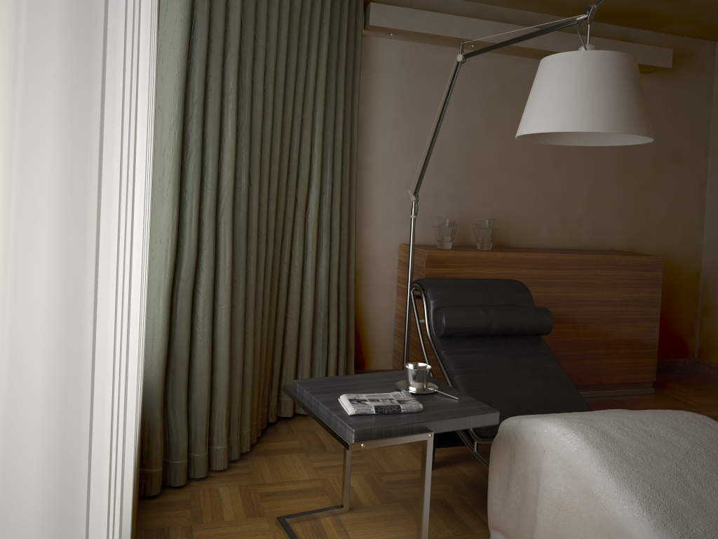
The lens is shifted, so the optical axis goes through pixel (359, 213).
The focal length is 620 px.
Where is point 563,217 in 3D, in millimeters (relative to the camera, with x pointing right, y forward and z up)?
(1412, 4277, -24)

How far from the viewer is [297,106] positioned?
3059 mm

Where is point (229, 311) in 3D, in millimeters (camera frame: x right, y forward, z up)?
(-535, 2560, -403)

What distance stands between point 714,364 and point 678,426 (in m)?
3.06

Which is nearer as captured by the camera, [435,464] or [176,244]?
[176,244]

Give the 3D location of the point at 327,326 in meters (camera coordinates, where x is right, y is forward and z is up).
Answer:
(-0.17, 3.35, -0.61)

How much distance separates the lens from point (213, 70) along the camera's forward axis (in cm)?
244

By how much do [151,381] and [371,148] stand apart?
6.66 feet

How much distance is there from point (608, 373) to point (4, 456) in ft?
13.5

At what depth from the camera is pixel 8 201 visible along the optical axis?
10.9 inches

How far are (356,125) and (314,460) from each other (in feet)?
5.93

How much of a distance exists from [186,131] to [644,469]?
189cm

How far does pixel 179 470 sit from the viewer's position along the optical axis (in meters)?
2.39

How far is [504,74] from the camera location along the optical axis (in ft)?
13.4

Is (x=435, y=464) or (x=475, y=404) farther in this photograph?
(x=435, y=464)

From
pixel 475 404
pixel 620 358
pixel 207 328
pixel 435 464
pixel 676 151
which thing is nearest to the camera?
pixel 475 404

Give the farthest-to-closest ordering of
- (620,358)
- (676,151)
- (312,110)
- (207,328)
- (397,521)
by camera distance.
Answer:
(676,151)
(620,358)
(312,110)
(207,328)
(397,521)

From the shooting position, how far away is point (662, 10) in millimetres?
3964

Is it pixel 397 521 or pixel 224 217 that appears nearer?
pixel 397 521

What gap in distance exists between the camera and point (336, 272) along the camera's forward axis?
3.40m

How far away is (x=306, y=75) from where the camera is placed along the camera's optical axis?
313 cm

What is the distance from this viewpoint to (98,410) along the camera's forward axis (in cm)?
50

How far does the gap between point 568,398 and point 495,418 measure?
0.81 meters
